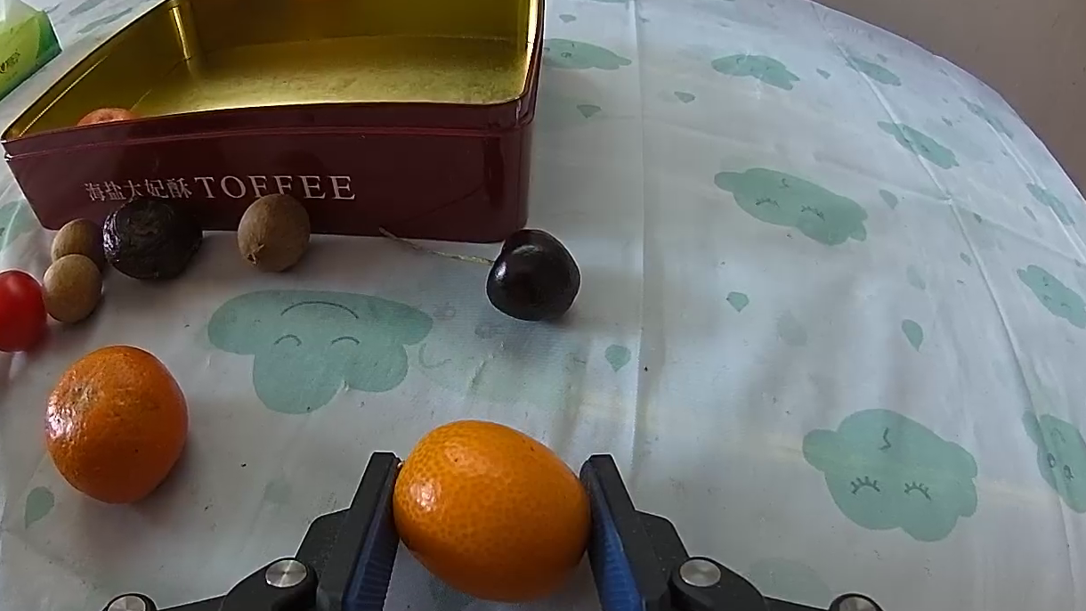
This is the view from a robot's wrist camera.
Q1. the dark cherry at (x=535, y=277), width
I need it in cm. Reply in plain English.
A1. Somewhere near 2.4 cm.

Q2. Estimate how far from the lens the small orange at (x=490, y=510) is. I need it in cm. Reply in plain English.
A2. Approximately 9.3 cm.

Q3. Distance of the dark cherry at (x=535, y=277) from the lens, in cm? Reply in plain English.
A3. 15.0 cm or so.

